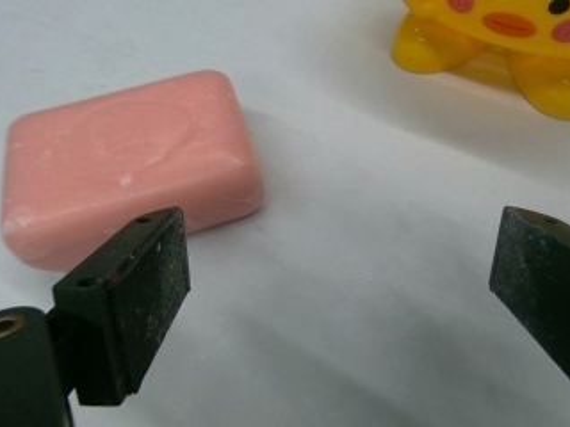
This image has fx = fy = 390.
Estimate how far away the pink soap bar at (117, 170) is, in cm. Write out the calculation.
Physical size ≈ 7.3 cm
Opposite edges: (2, 205), (246, 132)
Size in pixels = √((246 - 2)² + (205 - 132)²) = 255 px
Depth = focal length · physical size / size in pixels = 390 · 7.3 / 255 = 11.2 cm
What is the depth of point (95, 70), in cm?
18.1
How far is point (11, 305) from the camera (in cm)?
12.4
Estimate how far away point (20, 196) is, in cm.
11.0
